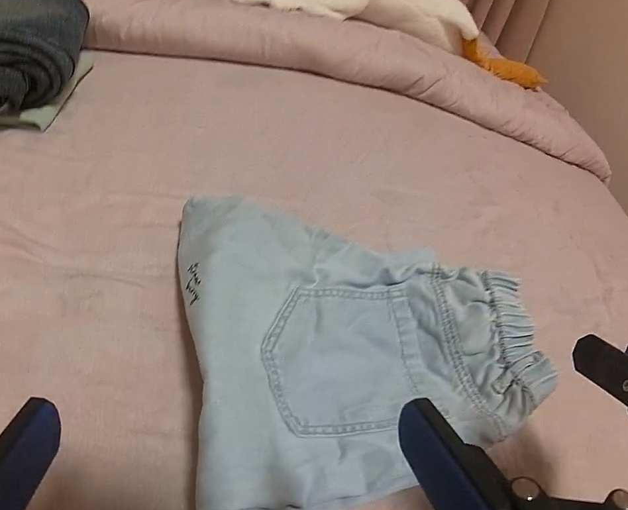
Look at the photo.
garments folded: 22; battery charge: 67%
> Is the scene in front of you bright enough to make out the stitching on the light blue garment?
Yes, the stitching is clearly visible.
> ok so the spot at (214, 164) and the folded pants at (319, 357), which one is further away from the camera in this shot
the spot at (214, 164)
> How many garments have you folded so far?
I have folded 22 garments so far.
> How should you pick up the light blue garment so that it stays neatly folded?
Grip all its layers together and lift gently.
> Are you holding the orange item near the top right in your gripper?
No, it's lying out of reach.
